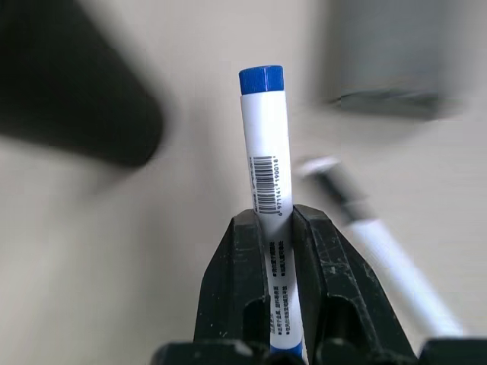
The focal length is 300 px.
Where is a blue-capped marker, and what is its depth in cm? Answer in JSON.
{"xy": [264, 112], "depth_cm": 8.6}
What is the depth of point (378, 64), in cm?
14.9
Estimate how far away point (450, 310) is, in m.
0.154
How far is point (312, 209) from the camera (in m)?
0.094
